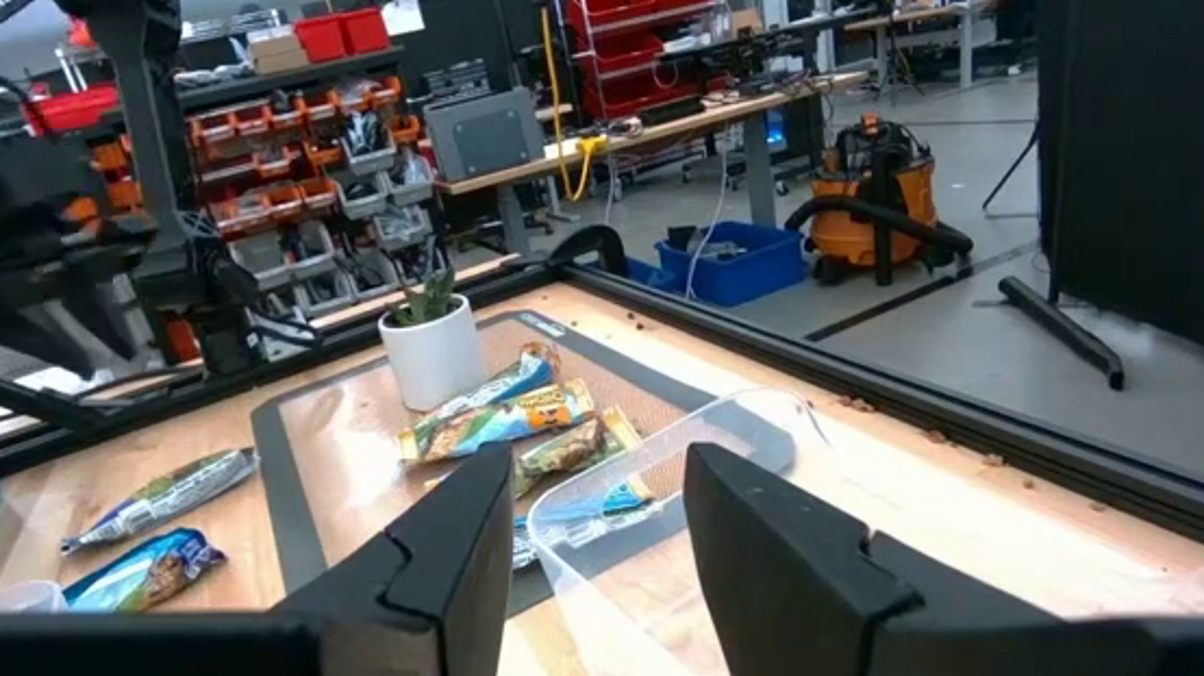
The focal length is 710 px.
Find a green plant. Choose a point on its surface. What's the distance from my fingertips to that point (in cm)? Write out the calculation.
Where the fingertips would meet: at (602, 471), depth ≈ 10.9 cm
Green plant: at (431, 303), depth ≈ 56.4 cm
Forward = object depth − fingertip depth = 56.4 − 10.9 = 45.5 cm
Right of the fingertips ≈ -9.2 cm
Down from the fingertips ≈ -5.7 cm
Distance = √(forward² + right² + down²) = √(45.5² + (-9.2)² + (-5.7)²) = 46.8 cm
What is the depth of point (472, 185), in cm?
230.5
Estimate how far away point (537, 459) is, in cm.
42.7
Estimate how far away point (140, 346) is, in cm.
50.5
